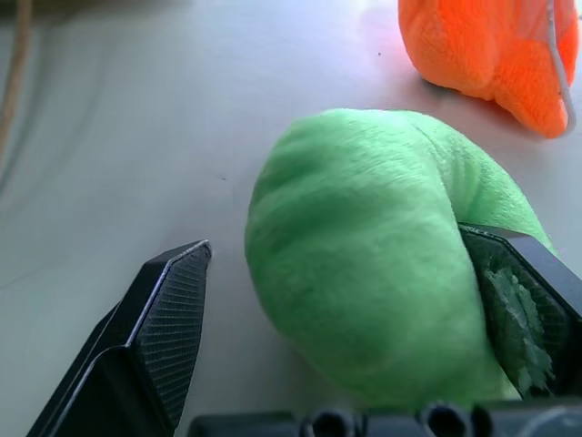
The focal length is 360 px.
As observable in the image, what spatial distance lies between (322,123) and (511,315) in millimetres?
57

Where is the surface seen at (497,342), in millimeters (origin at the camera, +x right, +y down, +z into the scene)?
(43, 25, 72)

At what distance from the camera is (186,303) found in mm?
85

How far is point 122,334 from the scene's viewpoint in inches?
2.44

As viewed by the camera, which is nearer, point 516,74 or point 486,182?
point 486,182

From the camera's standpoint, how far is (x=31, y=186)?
11.3 centimetres

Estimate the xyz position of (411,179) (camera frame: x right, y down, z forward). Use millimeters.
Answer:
(26, -8, 74)

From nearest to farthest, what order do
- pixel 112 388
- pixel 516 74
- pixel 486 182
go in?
1. pixel 112 388
2. pixel 486 182
3. pixel 516 74

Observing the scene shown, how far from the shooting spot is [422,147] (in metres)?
0.085

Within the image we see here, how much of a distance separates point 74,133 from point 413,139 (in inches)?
4.37

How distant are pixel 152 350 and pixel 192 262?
28 mm

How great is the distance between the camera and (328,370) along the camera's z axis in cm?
7.2

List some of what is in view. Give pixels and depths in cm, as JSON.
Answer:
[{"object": "green plush toy", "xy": [364, 283], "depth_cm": 6.5}]

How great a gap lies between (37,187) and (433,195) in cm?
11.7

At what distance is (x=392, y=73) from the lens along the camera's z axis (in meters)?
0.164

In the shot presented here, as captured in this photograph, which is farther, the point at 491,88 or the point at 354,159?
the point at 491,88

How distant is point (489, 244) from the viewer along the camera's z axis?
78mm

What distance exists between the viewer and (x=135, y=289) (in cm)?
7.2
